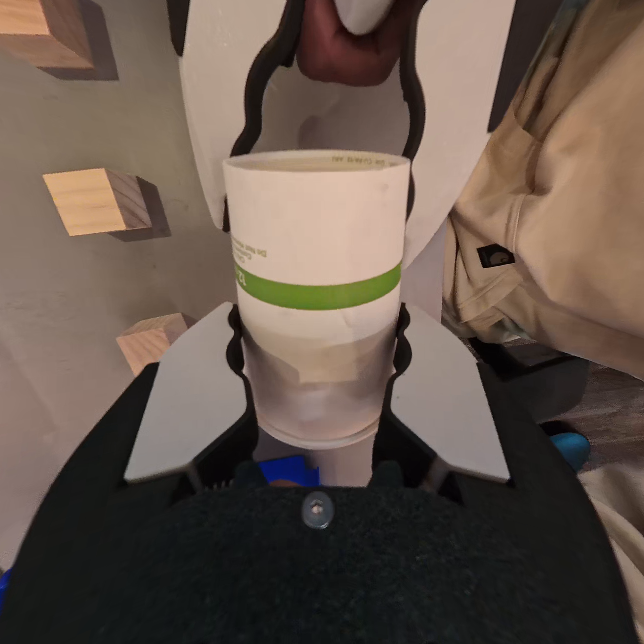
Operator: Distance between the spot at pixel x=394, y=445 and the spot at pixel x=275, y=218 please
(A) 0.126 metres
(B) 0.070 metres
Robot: (B)
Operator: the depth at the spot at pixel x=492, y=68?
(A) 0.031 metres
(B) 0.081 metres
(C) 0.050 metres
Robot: (B)
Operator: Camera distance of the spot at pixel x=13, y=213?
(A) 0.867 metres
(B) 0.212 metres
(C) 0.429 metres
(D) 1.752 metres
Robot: (B)
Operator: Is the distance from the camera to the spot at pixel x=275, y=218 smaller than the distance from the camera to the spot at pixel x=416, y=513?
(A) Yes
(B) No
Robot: (B)
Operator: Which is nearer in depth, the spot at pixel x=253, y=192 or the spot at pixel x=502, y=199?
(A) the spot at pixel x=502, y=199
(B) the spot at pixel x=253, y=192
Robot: (B)
